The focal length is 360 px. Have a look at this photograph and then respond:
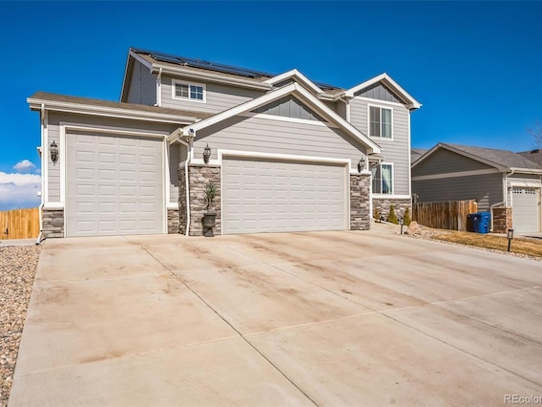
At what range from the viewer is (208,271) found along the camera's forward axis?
20.8 ft

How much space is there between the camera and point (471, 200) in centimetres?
1958

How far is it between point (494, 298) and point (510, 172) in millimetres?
15453

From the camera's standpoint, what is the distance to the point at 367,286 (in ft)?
19.7

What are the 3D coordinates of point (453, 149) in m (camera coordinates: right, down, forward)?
(10.41, -3.08, 20.59)

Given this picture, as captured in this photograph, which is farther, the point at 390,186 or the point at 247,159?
the point at 390,186

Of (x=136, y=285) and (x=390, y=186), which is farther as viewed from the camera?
(x=390, y=186)

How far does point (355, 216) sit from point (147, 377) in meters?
11.2

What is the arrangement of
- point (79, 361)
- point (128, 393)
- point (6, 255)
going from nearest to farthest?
1. point (128, 393)
2. point (79, 361)
3. point (6, 255)

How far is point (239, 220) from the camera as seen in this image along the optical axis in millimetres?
11232

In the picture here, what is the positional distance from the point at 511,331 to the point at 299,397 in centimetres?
317

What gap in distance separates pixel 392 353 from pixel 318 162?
9.62 metres

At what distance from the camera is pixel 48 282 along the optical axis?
541 centimetres

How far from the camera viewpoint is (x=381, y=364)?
3276 millimetres

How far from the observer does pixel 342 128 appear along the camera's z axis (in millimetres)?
13068

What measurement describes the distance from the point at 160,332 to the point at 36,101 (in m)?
8.48

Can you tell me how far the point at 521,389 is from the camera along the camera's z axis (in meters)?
3.01

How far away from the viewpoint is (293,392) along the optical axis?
108 inches

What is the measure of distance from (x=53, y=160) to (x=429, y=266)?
32.7 feet

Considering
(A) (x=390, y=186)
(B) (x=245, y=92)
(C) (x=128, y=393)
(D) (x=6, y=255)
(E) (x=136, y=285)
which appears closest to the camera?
(C) (x=128, y=393)

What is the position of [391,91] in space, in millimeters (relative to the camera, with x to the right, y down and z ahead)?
(6457, -6010, 19233)

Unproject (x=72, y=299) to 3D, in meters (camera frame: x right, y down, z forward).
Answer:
(-2.68, 1.29, 4.72)

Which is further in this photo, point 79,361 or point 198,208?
point 198,208
